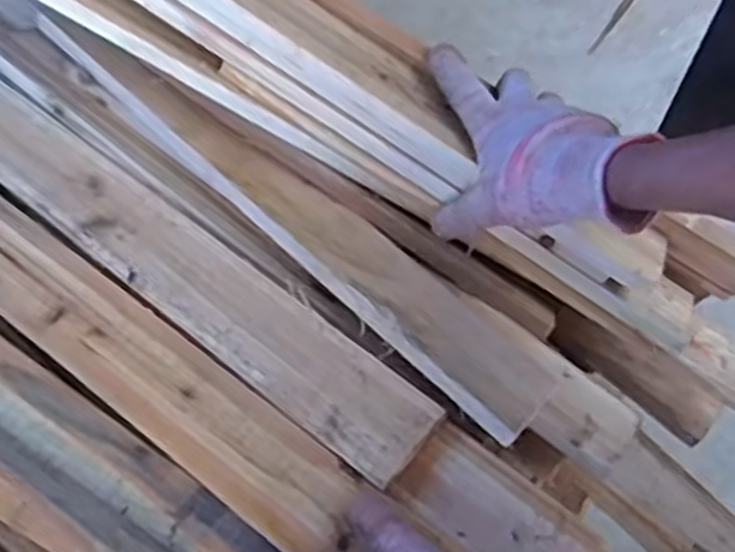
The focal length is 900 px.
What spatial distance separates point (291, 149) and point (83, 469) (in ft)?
0.842

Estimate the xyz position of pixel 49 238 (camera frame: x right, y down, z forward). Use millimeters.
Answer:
(-226, -27, 643)

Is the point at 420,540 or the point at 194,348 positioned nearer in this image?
the point at 420,540

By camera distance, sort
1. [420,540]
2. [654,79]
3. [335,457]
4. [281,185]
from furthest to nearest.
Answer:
[654,79] → [281,185] → [335,457] → [420,540]

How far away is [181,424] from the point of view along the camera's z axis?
0.566 meters

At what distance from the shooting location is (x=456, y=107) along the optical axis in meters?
0.606

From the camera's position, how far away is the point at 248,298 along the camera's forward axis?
1.985 feet

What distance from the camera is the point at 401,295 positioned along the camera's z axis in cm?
59.8

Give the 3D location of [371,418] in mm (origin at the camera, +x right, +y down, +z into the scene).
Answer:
(2, 88, 562)

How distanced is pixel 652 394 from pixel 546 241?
20.8 centimetres

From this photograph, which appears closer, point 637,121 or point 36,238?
point 36,238

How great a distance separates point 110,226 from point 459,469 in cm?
29.6

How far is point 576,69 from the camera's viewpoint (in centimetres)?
210.1

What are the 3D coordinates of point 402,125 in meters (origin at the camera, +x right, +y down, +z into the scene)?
(0.023, -0.101, 0.598)

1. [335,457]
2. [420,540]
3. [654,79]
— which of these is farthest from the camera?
[654,79]

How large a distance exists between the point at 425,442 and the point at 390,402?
32mm

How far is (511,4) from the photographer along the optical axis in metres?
2.139

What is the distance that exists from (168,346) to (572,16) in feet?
5.871

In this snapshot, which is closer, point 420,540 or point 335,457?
point 420,540

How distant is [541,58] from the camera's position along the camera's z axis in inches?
82.91

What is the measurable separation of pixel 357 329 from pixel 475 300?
0.300 feet

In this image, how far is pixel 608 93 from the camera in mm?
2106

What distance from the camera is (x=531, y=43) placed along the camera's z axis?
2.115 meters
